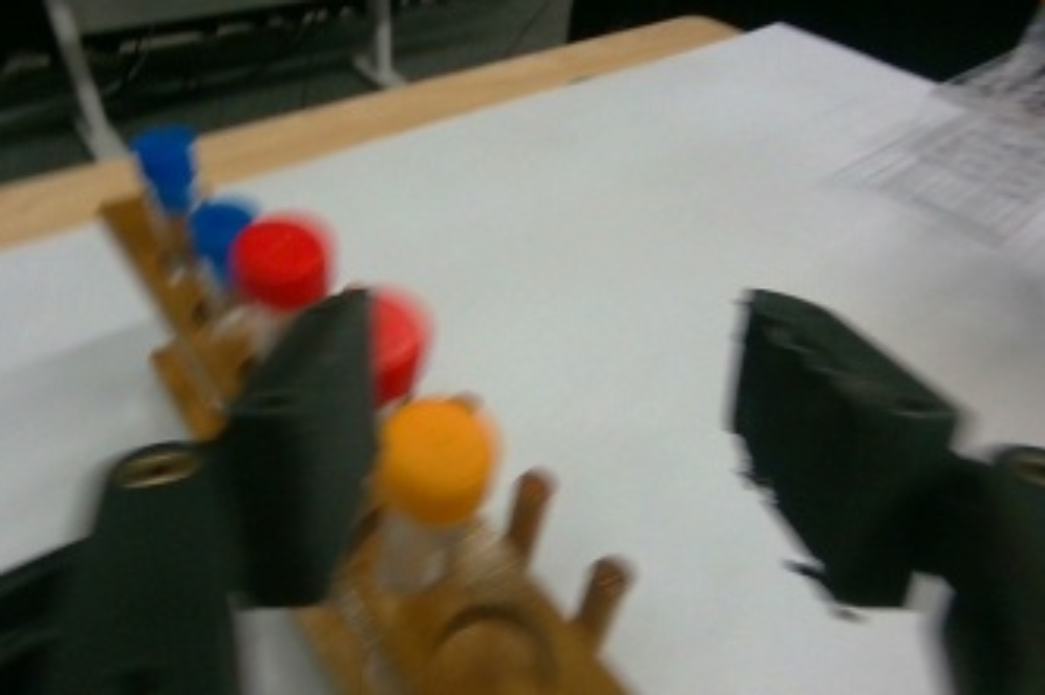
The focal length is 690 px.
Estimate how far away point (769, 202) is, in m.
0.431
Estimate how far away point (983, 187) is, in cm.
43.9
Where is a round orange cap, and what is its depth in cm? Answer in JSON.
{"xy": [451, 495], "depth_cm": 13.5}
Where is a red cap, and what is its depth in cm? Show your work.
Position in the image: (284, 246)
Edge pixels: (231, 262), (328, 262)
Span in the image = 328 - 231 = 97 px
Actual span ≈ 2.2 cm
Depth = focal length × actual span / span in the image = 690 × 2.2 / 97 = 15.6 cm
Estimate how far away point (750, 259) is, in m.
0.383
